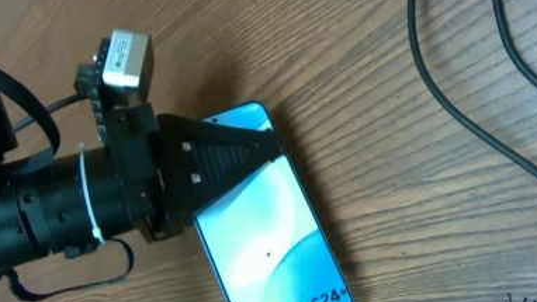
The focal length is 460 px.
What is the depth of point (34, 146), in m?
0.604
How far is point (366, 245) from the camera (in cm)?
31.6
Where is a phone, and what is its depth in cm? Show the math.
Location: (281, 283)
Endpoints: (218, 281), (323, 233)
Size in pixels = √((323 − 218)² + (281 − 233)²) = 115 px
True size ≈ 7.4 cm
Depth = focal length × true size / size in pixels = 460 × 7.4 / 115 = 29.6 cm
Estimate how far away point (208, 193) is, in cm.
27.9
